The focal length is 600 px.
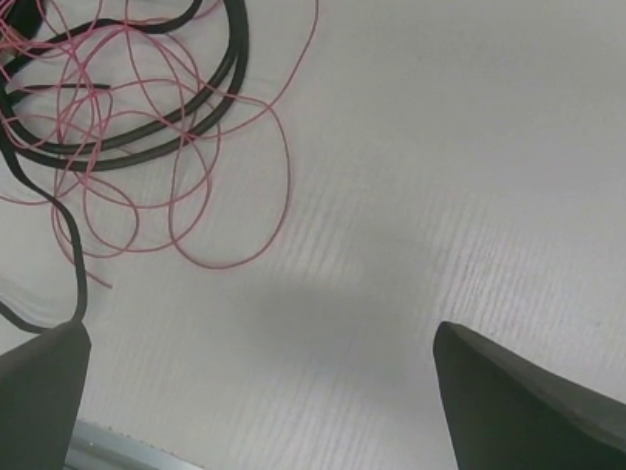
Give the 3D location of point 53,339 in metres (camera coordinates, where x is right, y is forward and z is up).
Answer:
(-0.056, 0.125, -0.023)

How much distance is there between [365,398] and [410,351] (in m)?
0.032

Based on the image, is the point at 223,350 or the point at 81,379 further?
the point at 223,350

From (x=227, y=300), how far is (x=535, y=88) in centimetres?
18.1

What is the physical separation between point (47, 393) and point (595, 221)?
25.9 cm

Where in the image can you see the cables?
(113, 79)

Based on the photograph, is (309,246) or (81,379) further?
(309,246)

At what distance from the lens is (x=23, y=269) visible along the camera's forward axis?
317mm

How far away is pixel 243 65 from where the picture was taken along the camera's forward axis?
0.307m

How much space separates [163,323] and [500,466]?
0.229 metres

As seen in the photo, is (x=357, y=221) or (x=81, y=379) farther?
(x=357, y=221)

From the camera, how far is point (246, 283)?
0.307 meters

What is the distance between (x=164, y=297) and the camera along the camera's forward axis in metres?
0.310

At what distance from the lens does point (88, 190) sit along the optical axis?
0.314m

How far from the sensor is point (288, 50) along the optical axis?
30.9 centimetres

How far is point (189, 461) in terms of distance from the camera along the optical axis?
0.307 metres

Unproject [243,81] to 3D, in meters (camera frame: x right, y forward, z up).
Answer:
(-0.036, 0.310, 0.078)

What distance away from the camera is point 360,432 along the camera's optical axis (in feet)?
0.983
